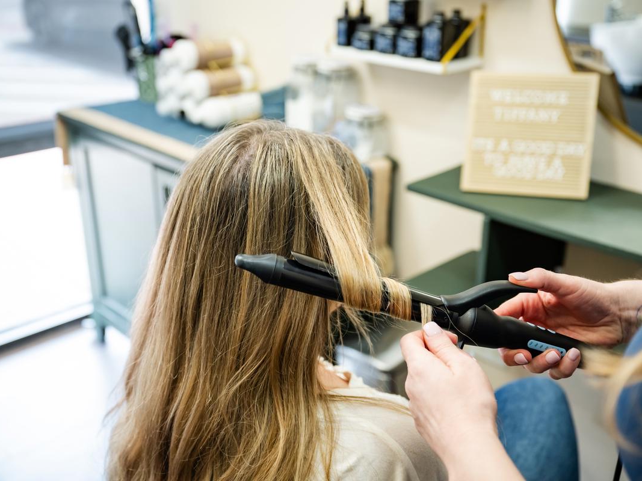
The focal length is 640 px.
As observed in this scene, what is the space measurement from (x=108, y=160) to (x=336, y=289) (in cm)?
187

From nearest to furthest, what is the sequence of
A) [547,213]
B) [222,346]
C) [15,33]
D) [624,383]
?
[624,383], [222,346], [547,213], [15,33]

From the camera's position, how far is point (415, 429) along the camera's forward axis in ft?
3.17

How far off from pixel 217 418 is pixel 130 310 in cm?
167

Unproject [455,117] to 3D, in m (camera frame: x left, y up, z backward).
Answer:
(-0.41, 0.37, -1.94)

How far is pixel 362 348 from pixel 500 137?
2.41 feet

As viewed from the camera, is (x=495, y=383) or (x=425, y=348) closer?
(x=425, y=348)

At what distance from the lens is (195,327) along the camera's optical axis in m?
0.91

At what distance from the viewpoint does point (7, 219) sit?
3.17 m

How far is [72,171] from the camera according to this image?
257 cm

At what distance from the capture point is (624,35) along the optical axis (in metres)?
1.56

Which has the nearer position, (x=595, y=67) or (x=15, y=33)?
(x=595, y=67)

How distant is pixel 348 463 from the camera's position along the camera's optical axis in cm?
90

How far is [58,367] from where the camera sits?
2.70 metres

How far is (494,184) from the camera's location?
65.3 inches

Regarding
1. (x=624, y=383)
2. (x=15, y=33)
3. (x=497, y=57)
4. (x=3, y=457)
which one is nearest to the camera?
(x=624, y=383)

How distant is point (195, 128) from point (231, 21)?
1.77 feet

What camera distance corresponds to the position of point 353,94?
2175 mm

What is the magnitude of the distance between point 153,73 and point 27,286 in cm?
124

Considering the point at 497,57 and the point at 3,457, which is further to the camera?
the point at 3,457

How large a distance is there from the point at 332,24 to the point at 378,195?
60 cm

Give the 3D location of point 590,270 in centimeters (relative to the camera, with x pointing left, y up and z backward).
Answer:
(-76, -9, -180)

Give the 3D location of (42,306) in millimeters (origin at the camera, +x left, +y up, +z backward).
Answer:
(1289, -308, -2995)
